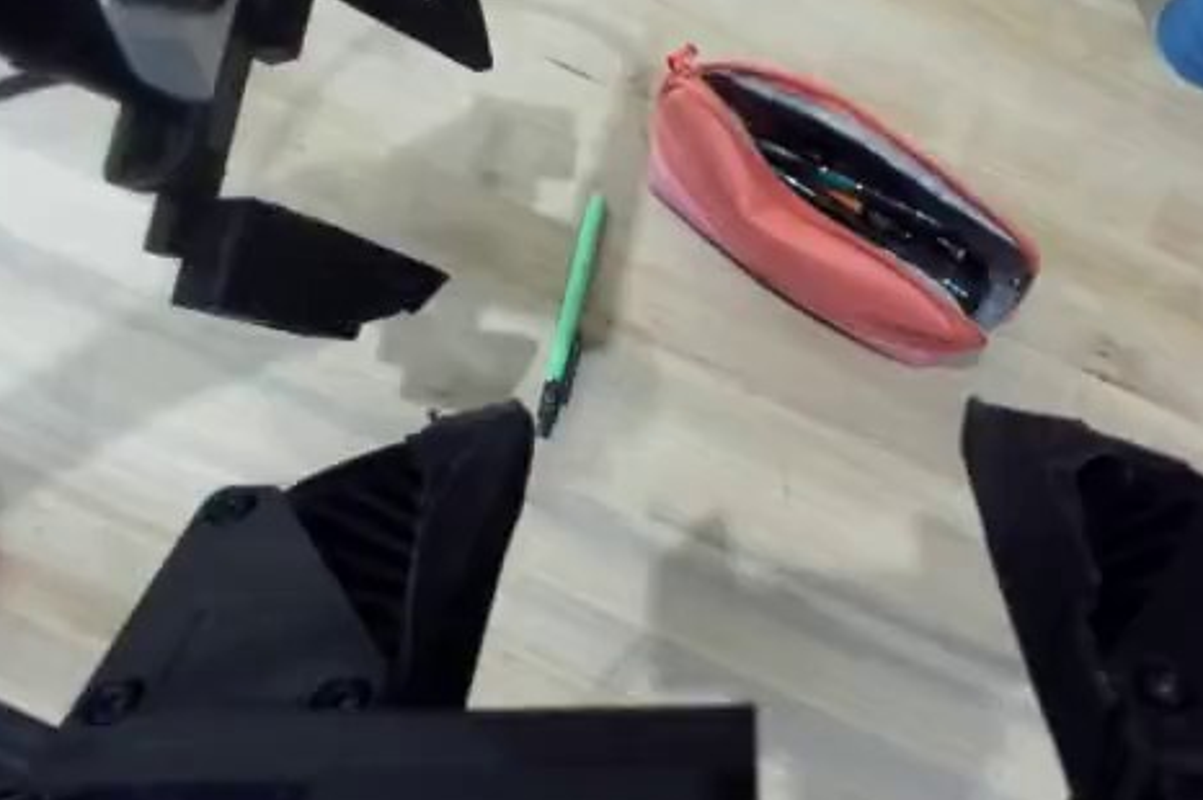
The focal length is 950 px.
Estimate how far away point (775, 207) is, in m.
0.485
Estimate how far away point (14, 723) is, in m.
0.482
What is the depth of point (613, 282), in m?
0.555
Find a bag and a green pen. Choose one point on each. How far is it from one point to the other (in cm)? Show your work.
Bag: pixel (786, 174), depth ≈ 50.3 cm
Green pen: pixel (566, 336), depth ≈ 53.9 cm
Gap in the image plane ≈ 15.0 cm
Depth gap = 53.9 - 50.3 = 3.6 cm
Total distance = sqrt(gap in the image plane^2 + depth gap^2) = sqrt(15.0^2 + 3.6^2) = 15.4 cm
